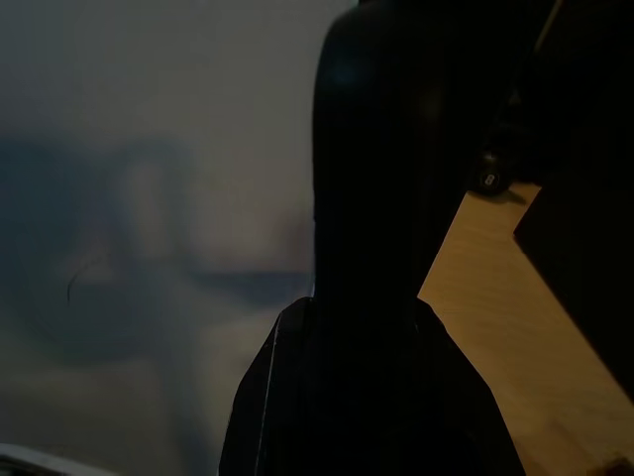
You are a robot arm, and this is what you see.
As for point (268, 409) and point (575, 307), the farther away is point (575, 307).
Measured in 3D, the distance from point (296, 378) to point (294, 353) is 0.6 cm.
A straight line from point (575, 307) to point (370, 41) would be 104.2 cm long.
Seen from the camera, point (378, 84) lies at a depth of 4.5 cm.
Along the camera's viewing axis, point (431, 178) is 5.5 cm out.
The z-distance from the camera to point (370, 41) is 4.6 cm.
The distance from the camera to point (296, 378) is 7.1 cm.
